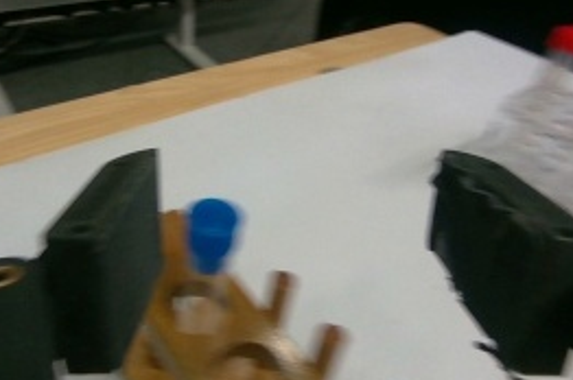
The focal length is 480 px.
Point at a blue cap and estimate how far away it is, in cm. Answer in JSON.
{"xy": [213, 212], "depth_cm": 14.1}
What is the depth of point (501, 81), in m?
0.532
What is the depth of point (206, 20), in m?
2.283
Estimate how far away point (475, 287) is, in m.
0.085
